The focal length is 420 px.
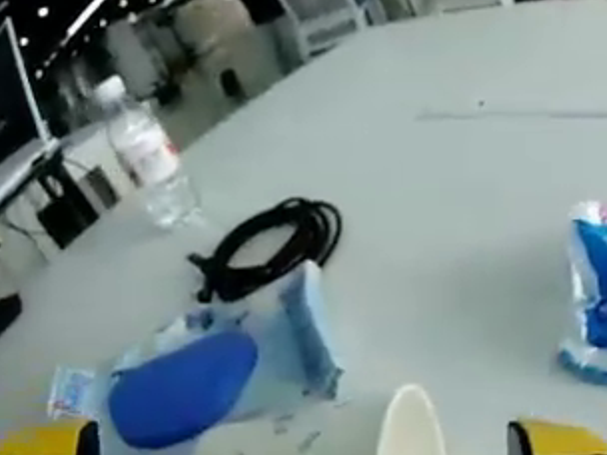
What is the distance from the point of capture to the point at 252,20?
11.112 feet

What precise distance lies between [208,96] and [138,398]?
517.3 centimetres

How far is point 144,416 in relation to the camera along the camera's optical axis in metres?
0.220

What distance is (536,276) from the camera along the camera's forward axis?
0.204 metres

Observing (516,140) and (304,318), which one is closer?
(304,318)

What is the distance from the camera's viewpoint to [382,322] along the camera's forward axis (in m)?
0.227

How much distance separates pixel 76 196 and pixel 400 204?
0.773 meters

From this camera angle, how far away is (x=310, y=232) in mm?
311

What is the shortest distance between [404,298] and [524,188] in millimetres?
122

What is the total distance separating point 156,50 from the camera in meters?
4.851

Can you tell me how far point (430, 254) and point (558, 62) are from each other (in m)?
0.362

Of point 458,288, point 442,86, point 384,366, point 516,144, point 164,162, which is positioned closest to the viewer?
point 384,366

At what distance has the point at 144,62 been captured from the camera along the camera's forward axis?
4831 mm

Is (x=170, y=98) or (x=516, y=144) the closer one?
(x=516, y=144)

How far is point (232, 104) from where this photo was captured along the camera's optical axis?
4.791m

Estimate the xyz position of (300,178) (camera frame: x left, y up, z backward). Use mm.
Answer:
(3, 49, -425)

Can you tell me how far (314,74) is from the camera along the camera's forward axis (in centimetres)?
80.5

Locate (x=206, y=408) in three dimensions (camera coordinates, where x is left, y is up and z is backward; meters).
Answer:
(0.052, -0.097, -0.208)

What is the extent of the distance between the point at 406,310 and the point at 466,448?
0.091 meters

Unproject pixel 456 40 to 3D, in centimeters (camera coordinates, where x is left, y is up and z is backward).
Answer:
(-26.2, 32.3, -64.7)

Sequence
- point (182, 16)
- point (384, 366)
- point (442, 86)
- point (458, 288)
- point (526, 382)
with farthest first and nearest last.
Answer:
point (182, 16) → point (442, 86) → point (458, 288) → point (384, 366) → point (526, 382)

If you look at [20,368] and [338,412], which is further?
[20,368]

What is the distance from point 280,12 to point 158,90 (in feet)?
7.969
